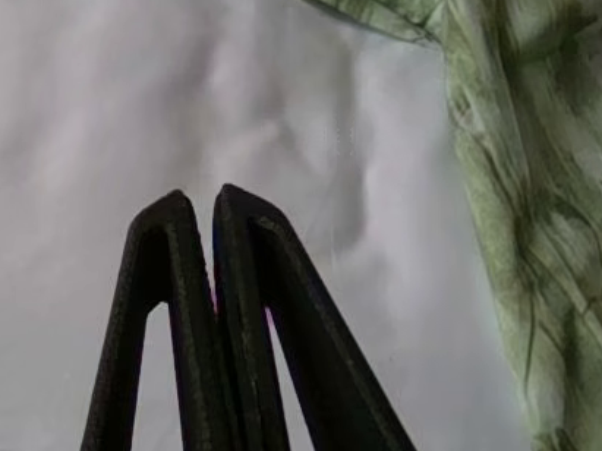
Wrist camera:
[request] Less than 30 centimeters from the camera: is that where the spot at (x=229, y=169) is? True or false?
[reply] false
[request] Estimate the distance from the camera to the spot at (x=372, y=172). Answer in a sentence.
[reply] The scene depth at the spot at (x=372, y=172) is 38.1 centimeters.
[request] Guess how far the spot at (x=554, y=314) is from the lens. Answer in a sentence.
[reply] The depth of the spot at (x=554, y=314) is 33.4 centimeters.
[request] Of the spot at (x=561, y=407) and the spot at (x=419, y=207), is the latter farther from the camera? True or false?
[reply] true
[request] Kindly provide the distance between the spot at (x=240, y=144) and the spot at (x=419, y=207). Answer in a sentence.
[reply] The distance separating the spot at (x=240, y=144) and the spot at (x=419, y=207) is roughly 7.1 centimeters.
